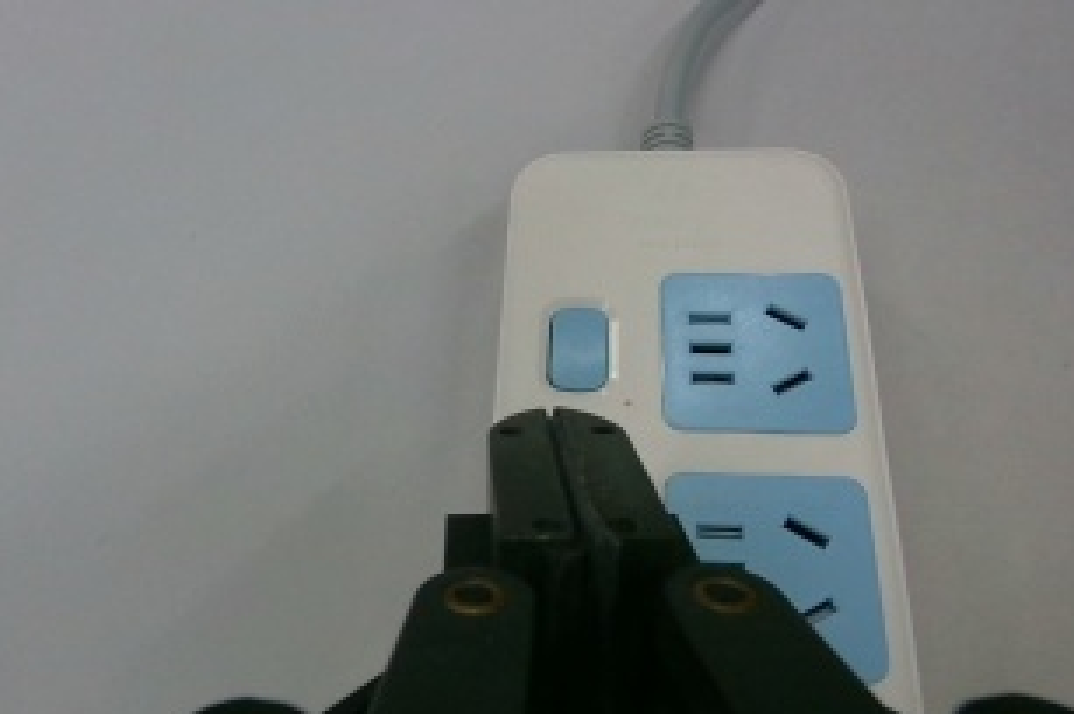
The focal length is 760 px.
Q1. Estimate the distance between the camera and the power strip @ column 683, row 320. A rough figure will do.
A1. 6 inches

Q2. Where along the depth axis is the blue switch @ column 578, row 323, counting from the camera? A rough figure will do.
A2. 6 inches

